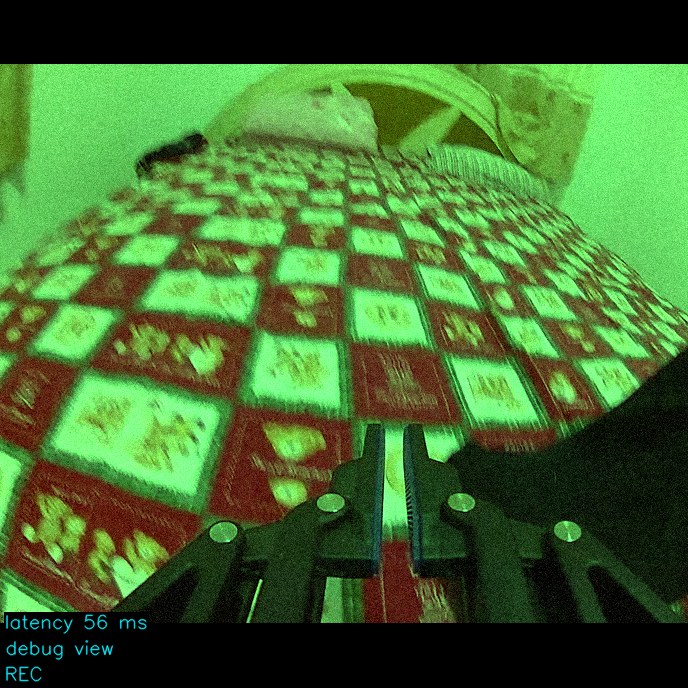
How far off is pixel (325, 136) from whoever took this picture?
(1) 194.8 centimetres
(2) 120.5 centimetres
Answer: (2) 120.5 centimetres
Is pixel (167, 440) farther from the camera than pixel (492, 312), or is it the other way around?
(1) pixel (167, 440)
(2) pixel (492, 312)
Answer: (2) pixel (492, 312)
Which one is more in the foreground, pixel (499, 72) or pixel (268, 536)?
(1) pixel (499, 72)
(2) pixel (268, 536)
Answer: (2) pixel (268, 536)
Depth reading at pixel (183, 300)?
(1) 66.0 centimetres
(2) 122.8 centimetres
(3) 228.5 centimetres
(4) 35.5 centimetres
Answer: (4) 35.5 centimetres
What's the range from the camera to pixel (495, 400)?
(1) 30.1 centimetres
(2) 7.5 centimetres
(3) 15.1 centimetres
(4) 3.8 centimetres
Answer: (1) 30.1 centimetres
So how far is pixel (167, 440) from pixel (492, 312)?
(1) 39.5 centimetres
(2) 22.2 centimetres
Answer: (1) 39.5 centimetres
